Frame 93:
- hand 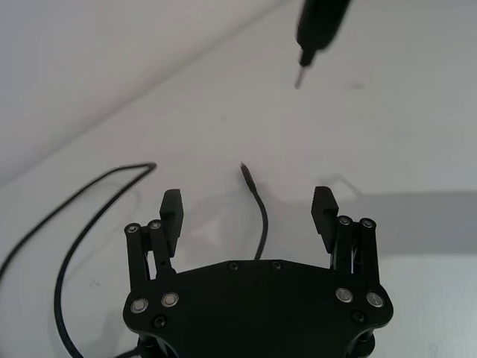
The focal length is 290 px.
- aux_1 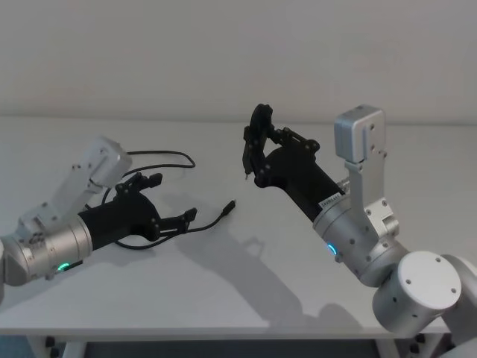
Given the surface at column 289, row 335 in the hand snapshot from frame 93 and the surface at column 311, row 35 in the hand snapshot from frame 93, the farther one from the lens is the surface at column 311, row 35 in the hand snapshot from frame 93.
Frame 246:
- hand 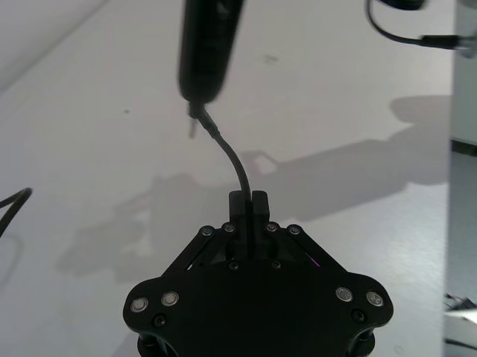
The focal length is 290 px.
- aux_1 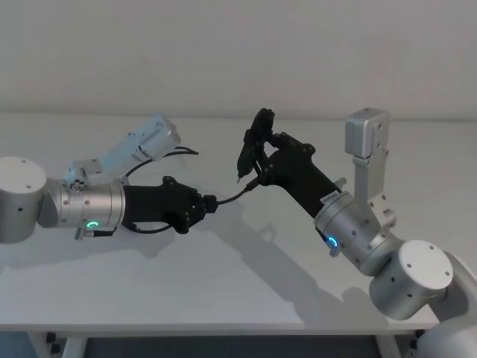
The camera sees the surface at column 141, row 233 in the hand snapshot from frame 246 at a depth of 257 millimetres.
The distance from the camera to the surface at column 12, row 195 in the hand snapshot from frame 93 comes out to 386 millimetres.
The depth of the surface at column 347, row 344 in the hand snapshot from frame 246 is 86 millimetres.
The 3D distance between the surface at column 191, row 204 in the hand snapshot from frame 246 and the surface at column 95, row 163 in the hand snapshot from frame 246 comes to 121 millimetres.
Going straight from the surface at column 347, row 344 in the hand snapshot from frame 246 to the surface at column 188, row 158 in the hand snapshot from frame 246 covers 240 millimetres.
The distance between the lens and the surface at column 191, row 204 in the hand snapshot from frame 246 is 269 millimetres.
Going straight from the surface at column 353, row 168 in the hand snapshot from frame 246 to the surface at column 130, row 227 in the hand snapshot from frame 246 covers 214 millimetres.
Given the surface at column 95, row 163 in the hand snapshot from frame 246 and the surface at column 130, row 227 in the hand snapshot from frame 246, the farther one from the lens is the surface at column 95, row 163 in the hand snapshot from frame 246.
